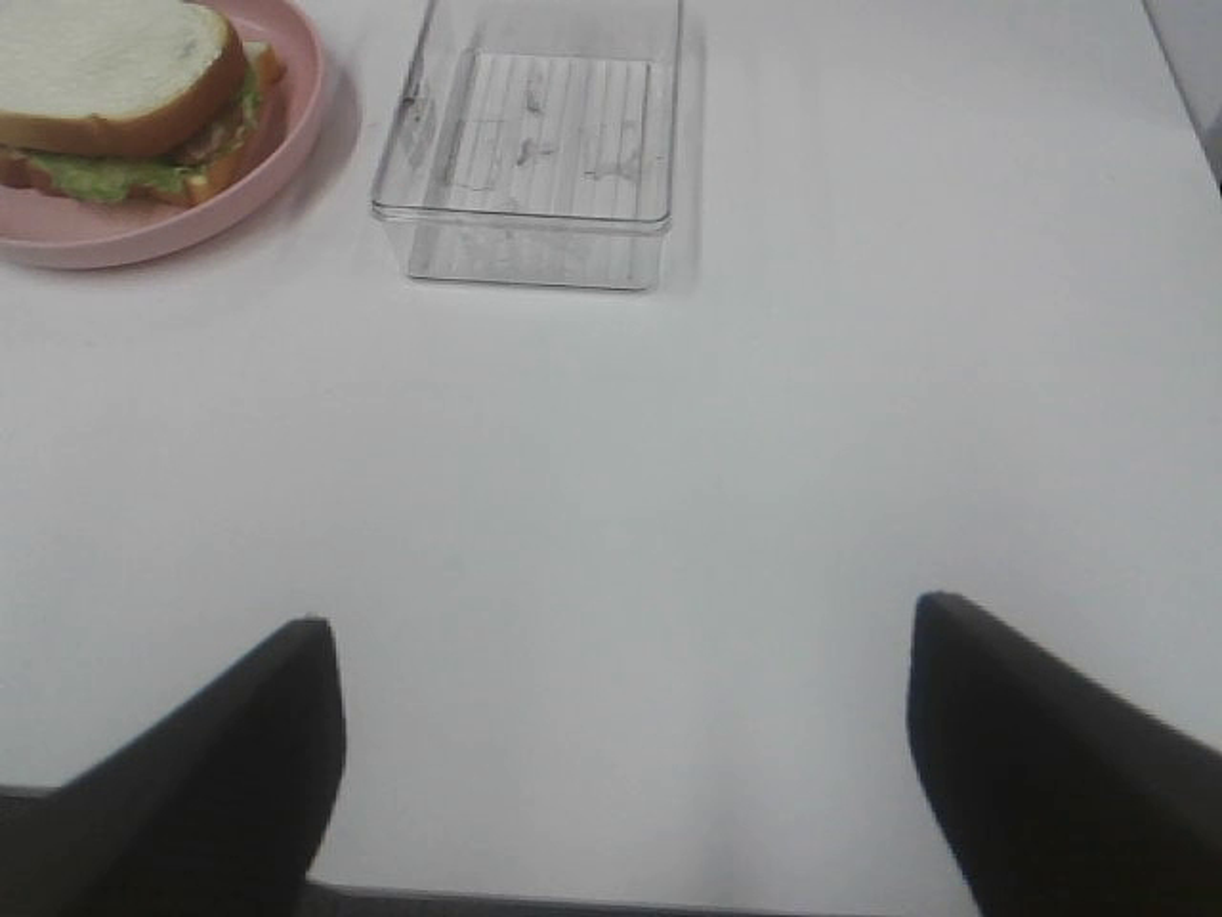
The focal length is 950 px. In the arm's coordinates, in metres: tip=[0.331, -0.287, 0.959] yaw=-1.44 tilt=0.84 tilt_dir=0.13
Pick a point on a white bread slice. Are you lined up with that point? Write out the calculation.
White bread slice: at (104, 77)
Going straight down, the gripper lands at: (595, 829)
Error right in the picture ≈ -0.226 m
Error up in the picture ≈ 0.319 m
Picture right, in the arm's axes = (cos(yaw), sin(yaw)) = (cos(-1.44), sin(-1.44)) = (0.130, -0.991)
Picture up, in the arm's axes = (-sin(yaw), cos(yaw)) = (0.991, 0.130)
Move = error right × picture right + error up × picture up = -0.226 × (0.130, -0.991) + 0.319 × (0.991, 0.130) = (0.287, 0.265) m
Target = tip + move = (0.331, -0.287) + (0.287, 0.265) = (0.618, -0.022) m
Length of the move = √(0.287² + 0.265²) = 0.391 m
Lined up (within 0.02 m)? 0.391 ≥ 0.02, so no
